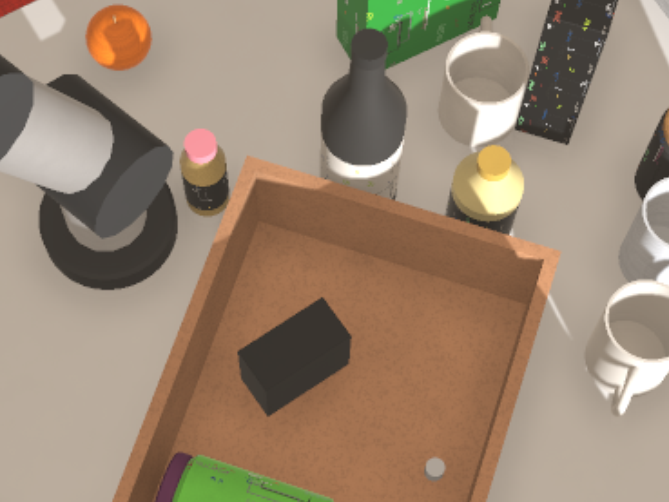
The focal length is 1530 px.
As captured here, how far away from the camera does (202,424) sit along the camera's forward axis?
56.72 inches

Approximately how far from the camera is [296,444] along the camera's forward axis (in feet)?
4.71

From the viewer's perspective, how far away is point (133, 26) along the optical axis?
153.9 cm

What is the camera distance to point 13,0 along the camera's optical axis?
241.1 centimetres

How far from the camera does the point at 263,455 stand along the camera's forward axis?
143.0cm

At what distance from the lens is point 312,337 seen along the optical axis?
1388mm

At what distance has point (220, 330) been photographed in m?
1.48

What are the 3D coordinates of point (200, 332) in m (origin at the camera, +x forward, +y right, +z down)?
(1.389, -0.122, 0.074)

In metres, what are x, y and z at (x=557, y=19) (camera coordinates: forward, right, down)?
(1.362, 0.196, -0.204)

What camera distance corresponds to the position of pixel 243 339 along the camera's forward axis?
147.3 centimetres

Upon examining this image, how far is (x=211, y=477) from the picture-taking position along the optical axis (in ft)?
4.41
